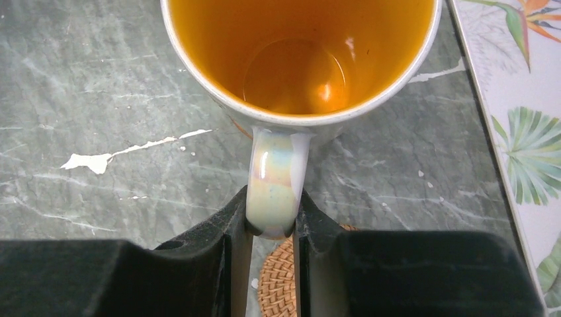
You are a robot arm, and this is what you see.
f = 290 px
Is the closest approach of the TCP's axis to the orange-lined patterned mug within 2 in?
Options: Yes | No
Yes
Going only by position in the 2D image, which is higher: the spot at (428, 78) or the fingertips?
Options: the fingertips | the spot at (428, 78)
the spot at (428, 78)
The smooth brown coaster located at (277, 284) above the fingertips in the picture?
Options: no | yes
no
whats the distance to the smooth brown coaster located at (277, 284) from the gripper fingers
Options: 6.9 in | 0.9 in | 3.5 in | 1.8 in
3.5 in
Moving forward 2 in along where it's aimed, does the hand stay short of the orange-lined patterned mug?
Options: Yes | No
Yes
